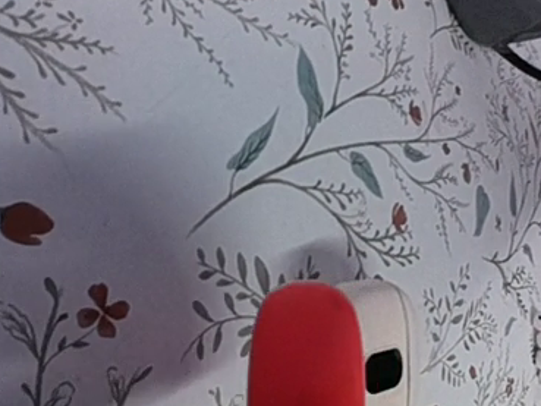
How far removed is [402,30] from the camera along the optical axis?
22.2 centimetres

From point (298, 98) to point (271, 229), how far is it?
46 millimetres

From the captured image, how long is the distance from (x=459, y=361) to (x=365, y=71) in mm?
144

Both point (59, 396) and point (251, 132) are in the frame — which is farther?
point (251, 132)

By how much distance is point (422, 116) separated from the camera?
0.224 meters

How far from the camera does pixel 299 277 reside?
0.502ft

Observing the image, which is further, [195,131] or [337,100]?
[337,100]

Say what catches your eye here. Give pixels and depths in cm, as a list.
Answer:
- flat round disc [307,390]: 7.6 cm
- charging case [389,353]: 14.1 cm

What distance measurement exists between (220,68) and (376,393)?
0.342 ft

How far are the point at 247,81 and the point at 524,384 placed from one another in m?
0.275

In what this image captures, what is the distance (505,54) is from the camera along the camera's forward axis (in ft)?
0.924

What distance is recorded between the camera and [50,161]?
10.3cm

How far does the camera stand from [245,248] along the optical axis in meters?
0.140

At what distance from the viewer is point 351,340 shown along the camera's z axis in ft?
0.277

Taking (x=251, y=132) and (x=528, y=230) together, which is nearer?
(x=251, y=132)

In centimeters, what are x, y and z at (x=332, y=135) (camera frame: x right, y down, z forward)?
(2.2, -2.4, 17.4)

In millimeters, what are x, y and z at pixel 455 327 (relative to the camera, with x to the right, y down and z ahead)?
(88, 60, 222)

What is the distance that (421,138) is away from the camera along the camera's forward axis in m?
0.220
